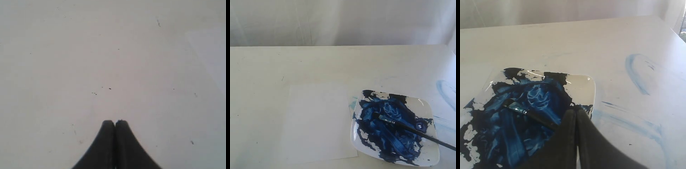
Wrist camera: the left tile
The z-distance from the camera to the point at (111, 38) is 16.5 in.
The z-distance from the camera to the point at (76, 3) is 21.5 in.
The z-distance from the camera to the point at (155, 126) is 10.7 in.
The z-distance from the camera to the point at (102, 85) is 12.9 in.
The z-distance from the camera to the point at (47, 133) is 10.8 in.
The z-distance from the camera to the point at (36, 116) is 11.6 in.
